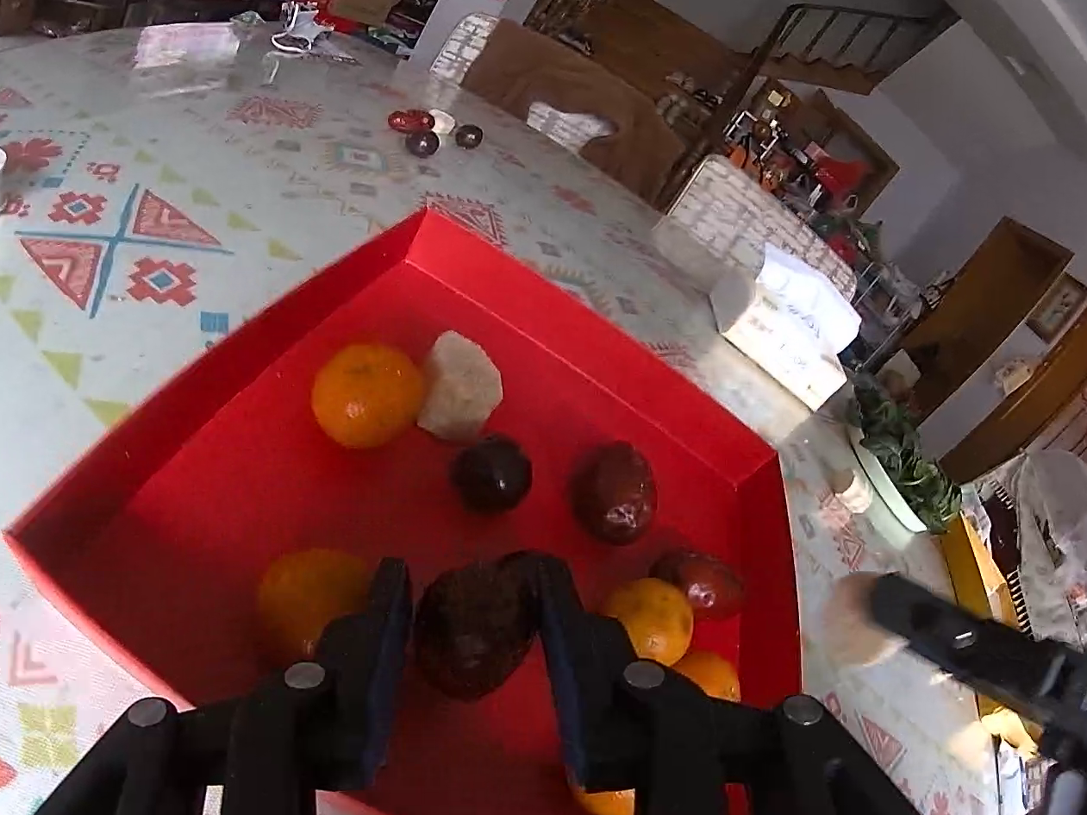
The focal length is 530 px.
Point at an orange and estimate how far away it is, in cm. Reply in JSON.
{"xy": [369, 392], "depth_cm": 16.2}
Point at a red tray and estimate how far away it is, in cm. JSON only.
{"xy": [153, 544], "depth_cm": 12.5}
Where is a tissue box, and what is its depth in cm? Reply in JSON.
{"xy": [757, 326], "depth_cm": 41.9}
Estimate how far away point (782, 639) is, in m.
0.180
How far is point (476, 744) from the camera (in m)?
0.132
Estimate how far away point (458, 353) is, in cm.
19.8
